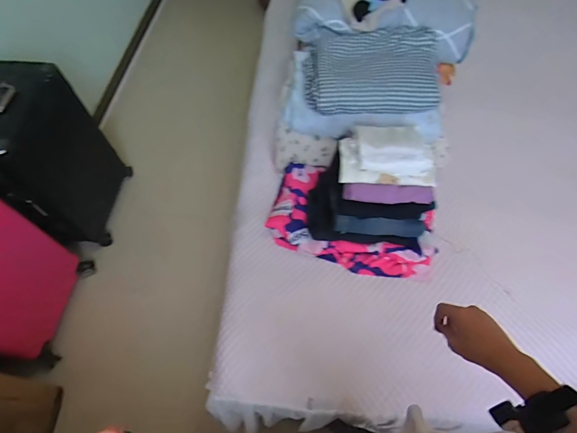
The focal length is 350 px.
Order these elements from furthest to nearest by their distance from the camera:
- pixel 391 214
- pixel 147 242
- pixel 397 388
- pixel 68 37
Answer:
pixel 68 37
pixel 147 242
pixel 391 214
pixel 397 388

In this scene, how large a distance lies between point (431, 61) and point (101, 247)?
1.43 metres

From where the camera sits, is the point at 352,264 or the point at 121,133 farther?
the point at 121,133

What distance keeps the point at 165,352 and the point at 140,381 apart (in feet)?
0.46

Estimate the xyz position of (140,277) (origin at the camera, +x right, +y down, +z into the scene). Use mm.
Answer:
(-656, 270, 1544)

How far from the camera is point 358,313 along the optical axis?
3.150 ft

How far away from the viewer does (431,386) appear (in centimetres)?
85.4

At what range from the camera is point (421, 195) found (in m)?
0.93

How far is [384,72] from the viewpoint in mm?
1000

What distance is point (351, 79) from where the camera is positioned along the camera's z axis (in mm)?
990

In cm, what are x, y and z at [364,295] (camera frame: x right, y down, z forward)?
(21.5, 22.3, 98.7)

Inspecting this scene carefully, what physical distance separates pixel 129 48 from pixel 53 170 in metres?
1.00

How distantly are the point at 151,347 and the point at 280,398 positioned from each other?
874 mm

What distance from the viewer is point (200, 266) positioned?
162.2 centimetres

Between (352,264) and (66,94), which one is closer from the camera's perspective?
(352,264)

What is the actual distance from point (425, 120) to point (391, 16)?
317mm

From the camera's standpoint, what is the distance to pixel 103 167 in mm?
1405

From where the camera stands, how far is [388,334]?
0.93 m

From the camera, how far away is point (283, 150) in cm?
115.6

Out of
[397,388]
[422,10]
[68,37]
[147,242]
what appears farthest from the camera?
[68,37]

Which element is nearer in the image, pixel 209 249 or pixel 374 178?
pixel 374 178

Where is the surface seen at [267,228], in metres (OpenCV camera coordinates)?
(-0.063, 0.037, 1.048)

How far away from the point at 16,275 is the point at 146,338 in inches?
22.05
